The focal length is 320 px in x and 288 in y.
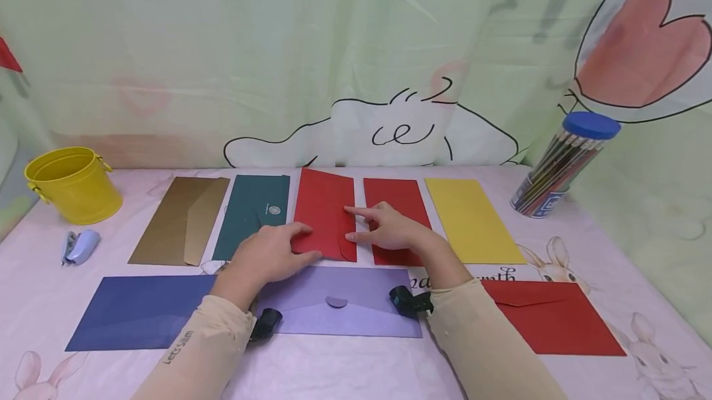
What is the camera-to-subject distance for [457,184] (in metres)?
0.68

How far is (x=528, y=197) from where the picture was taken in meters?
0.61

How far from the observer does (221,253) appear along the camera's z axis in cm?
48.7

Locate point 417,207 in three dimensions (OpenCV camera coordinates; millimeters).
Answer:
(112, 14, 609)

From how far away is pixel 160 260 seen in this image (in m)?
0.46

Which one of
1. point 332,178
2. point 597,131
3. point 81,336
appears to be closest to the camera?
point 81,336

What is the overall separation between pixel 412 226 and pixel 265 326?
23.8cm

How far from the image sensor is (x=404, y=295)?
0.44 m

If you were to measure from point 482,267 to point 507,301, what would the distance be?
65 mm

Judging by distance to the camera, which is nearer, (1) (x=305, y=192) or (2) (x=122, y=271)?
(2) (x=122, y=271)

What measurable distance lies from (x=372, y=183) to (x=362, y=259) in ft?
0.64

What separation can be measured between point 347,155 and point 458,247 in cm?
29.3

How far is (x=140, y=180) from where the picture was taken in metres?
0.57

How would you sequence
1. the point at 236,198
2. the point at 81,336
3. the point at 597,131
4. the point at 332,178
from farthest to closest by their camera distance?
the point at 332,178 > the point at 236,198 > the point at 597,131 > the point at 81,336

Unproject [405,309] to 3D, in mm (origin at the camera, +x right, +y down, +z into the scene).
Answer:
(64, 161, 439)

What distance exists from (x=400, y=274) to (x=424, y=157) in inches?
12.13

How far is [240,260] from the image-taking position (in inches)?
14.96

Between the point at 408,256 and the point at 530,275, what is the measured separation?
18.5cm

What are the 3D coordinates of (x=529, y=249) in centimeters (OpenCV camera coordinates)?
(28.2, 9.0, 56.4)

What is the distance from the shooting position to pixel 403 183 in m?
0.66

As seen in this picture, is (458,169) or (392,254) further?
(458,169)

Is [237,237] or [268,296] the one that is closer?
[268,296]

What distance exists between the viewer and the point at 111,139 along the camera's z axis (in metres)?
0.53
